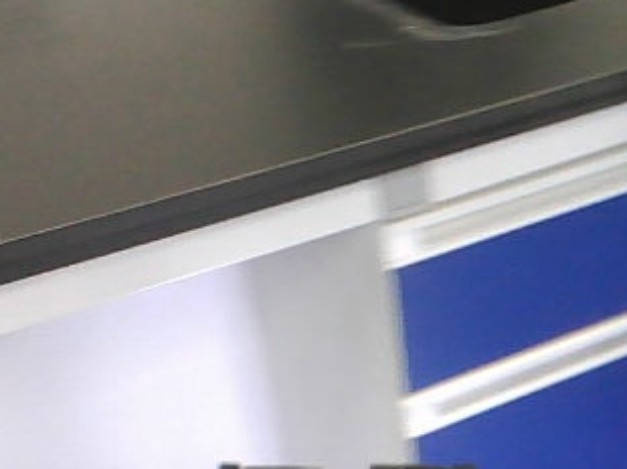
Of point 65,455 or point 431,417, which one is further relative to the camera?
point 65,455

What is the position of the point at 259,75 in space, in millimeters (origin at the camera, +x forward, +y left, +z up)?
(688, 36, 108)

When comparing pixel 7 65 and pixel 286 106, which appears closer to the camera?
pixel 286 106

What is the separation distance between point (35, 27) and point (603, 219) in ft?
1.58

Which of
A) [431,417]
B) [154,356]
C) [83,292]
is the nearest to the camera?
[83,292]

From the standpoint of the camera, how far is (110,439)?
112.1 cm

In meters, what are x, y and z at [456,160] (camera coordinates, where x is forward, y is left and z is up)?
(0.606, -0.087, 0.045)

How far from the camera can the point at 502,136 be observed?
606 millimetres

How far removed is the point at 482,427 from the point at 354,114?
0.864 feet

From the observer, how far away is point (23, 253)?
20.77 inches

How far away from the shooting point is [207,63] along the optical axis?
2.373ft

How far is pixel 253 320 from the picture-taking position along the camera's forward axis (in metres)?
1.05

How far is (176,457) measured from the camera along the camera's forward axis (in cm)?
115.0

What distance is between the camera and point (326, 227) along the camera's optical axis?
602 mm

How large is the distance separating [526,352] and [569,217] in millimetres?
105

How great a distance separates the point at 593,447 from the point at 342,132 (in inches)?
14.20

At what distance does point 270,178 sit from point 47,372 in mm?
577

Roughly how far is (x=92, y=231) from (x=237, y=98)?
0.16m

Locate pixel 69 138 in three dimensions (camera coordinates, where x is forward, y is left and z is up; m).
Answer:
(0.623, 0.149, 0.058)

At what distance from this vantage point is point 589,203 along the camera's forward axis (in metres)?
0.69

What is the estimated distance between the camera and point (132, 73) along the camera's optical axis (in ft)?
2.36

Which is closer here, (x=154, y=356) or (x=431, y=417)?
(x=431, y=417)

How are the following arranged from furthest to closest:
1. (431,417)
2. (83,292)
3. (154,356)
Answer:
(154,356)
(431,417)
(83,292)
